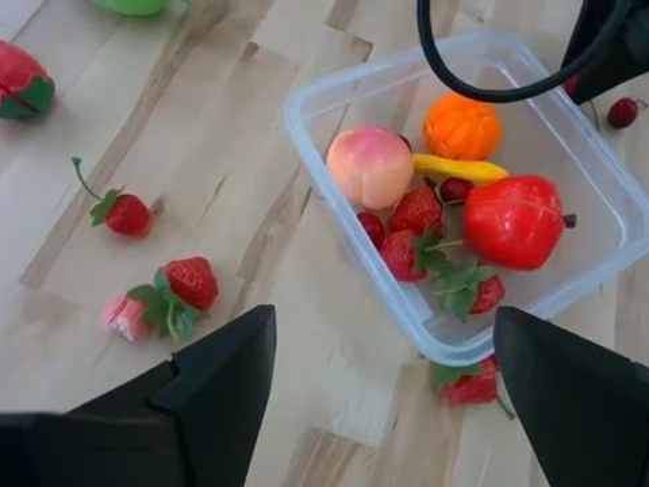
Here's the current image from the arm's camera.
The surface at (106, 98) and the large red fruit at (513, 219) differ in depth, and the closer of them is the large red fruit at (513, 219).
Of the surface at (91, 233) and the surface at (41, 20), the shallower in depth is the surface at (91, 233).
Judging by eye, the surface at (591, 141) is 25.5 cm from the camera.
The surface at (279, 123) sits 31.5 cm from the camera.
The surface at (367, 279) appears at a camera distance of 27.8 cm.
Relative to the camera, the surface at (605, 164) sits at a depth of 25.2 cm.
The large red fruit at (513, 219) lies at a distance from the surface at (279, 123) of about 17.2 cm.
